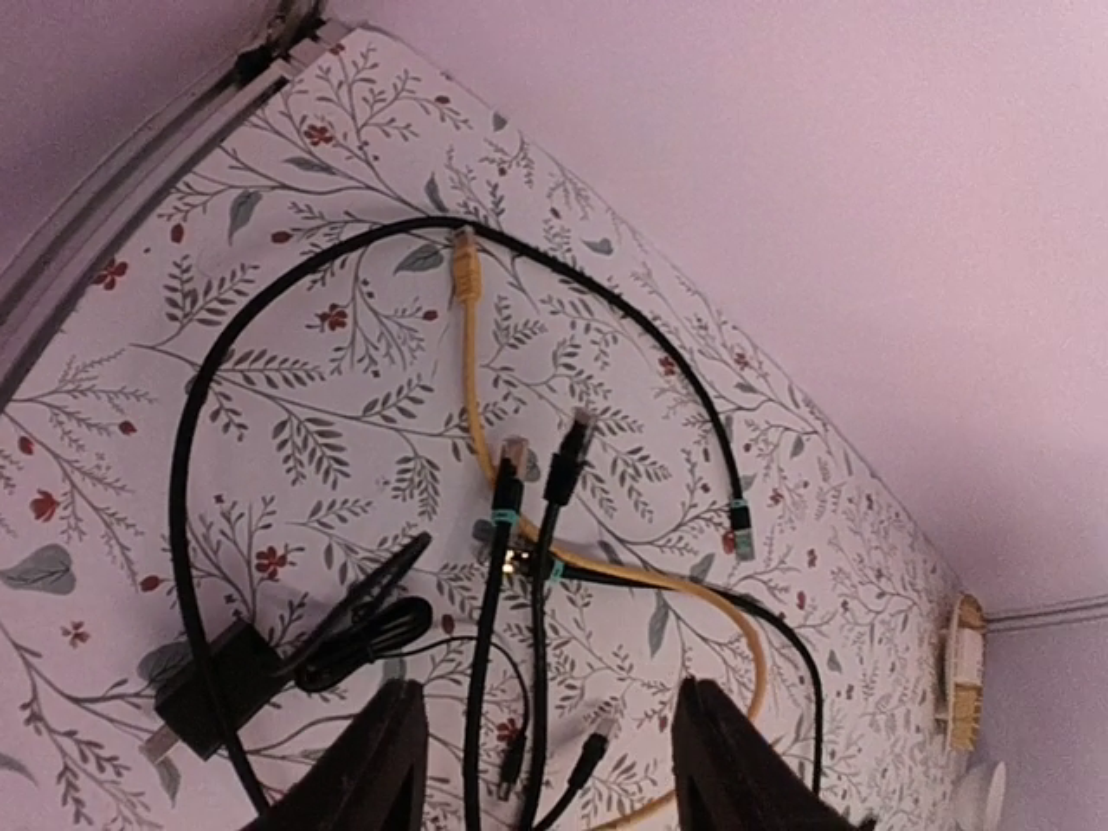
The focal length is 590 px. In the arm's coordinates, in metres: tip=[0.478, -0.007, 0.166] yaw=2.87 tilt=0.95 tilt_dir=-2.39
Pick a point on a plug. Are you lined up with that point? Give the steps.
Plug: at (244, 658)
Going straight down, the gripper lands at: (327, 640)
Offset right in the picture ≈ -0.035 m
Offset up in the picture ≈ -0.008 m
Picture right, in the arm's axes = (cos(yaw), sin(yaw)) = (cos(2.87), sin(2.87)) = (-0.963, 0.268)
Picture up, in the arm's axes = (-sin(yaw), cos(yaw)) = (-0.268, -0.963)
Move = offset right × picture right + offset up × picture up = -0.035 × (-0.963, 0.268) + (-0.008) × (-0.268, -0.963) = (0.036, -0.002) m
Target = tip + move = (0.478, -0.007) + (0.036, -0.002) = (0.514, -0.009) m
Length of the move = √(0.036² + (-0.002)²) = 0.036 m
Lined up (within 0.02 m)? 0.036 ≥ 0.02, so no
